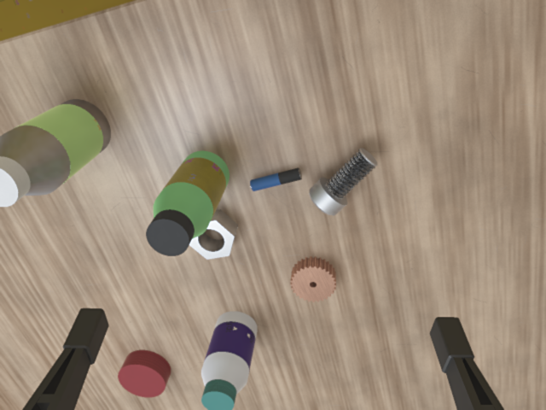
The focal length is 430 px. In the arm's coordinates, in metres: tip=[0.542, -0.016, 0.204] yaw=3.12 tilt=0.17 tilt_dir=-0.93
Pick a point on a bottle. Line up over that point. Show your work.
Bottle: pixel (187, 202)
Spot straight below the gripper: (304, 108)
Offset right in the picture ≈ -0.075 m
Offset up in the picture ≈ -0.048 m
Picture right, in the arm's axes = (cos(yaw), sin(yaw)) = (cos(3.12), sin(3.12)) = (-1.000, 0.022)
Picture up, in the arm's axes = (-sin(yaw), cos(yaw)) = (-0.022, -1.000)
Move = offset right × picture right + offset up × picture up = -0.075 × (-1.000, 0.022) + (-0.048) × (-0.022, -1.000) = (0.076, 0.046) m
Target = tip + move = (0.542, -0.016) + (0.076, 0.046) = (0.618, 0.030) m
Length of the move = √(0.076² + 0.046²) = 0.089 m
Lined up before moving (within 0.02 m)? 0.089 ≥ 0.02, so no
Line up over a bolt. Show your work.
Bolt: pixel (341, 183)
Spot straight below the gripper: (304, 108)
Offset right in the picture ≈ 0.034 m
Offset up in the picture ≈ -0.051 m
Picture right, in the arm's axes = (cos(yaw), sin(yaw)) = (cos(3.12), sin(3.12)) = (-1.000, 0.022)
Picture up, in the arm's axes = (-sin(yaw), cos(yaw)) = (-0.022, -1.000)
Move = offset right × picture right + offset up × picture up = 0.034 × (-1.000, 0.022) + (-0.051) × (-0.022, -1.000) = (-0.033, 0.052) m
Target = tip + move = (0.542, -0.016) + (-0.033, 0.052) = (0.509, 0.036) m
Length of the move = √((-0.033)² + 0.052²) = 0.062 m
Lined up before moving (within 0.02 m)? 0.062 ≥ 0.02, so no
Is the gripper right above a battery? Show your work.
Battery: pixel (275, 179)
Spot straight below the gripper: (304, 108)
Offset right in the picture ≈ -0.020 m
Offset up in the picture ≈ -0.059 m
Picture right, in the arm's axes = (cos(yaw), sin(yaw)) = (cos(3.12), sin(3.12)) = (-1.000, 0.022)
Picture up, in the arm's axes = (-sin(yaw), cos(yaw)) = (-0.022, -1.000)
Move = offset right × picture right + offset up × picture up = -0.020 × (-1.000, 0.022) + (-0.059) × (-0.022, -1.000) = (0.021, 0.059) m
Target = tip + move = (0.542, -0.016) + (0.021, 0.059) = (0.563, 0.043) m
Length of the move = √(0.021² + 0.059²) = 0.063 m
Lined up (within 0.02 m)? 0.063 ≥ 0.02, so no
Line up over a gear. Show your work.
Gear: pixel (313, 279)
Spot straight below the gripper: (304, 108)
Offset right in the picture ≈ 0.019 m
Offset up in the picture ≈ -0.158 m
Picture right, in the arm's axes = (cos(yaw), sin(yaw)) = (cos(3.12), sin(3.12)) = (-1.000, 0.022)
Picture up, in the arm's axes = (-sin(yaw), cos(yaw)) = (-0.022, -1.000)
Move = offset right × picture right + offset up × picture up = 0.019 × (-1.000, 0.022) + (-0.158) × (-0.022, -1.000) = (-0.016, 0.158) m
Target = tip + move = (0.542, -0.016) + (-0.016, 0.158) = (0.526, 0.142) m
Length of the move = √((-0.016)² + 0.158²) = 0.159 m
Lined up before moving (within 0.02 m)? 0.159 ≥ 0.02, so no
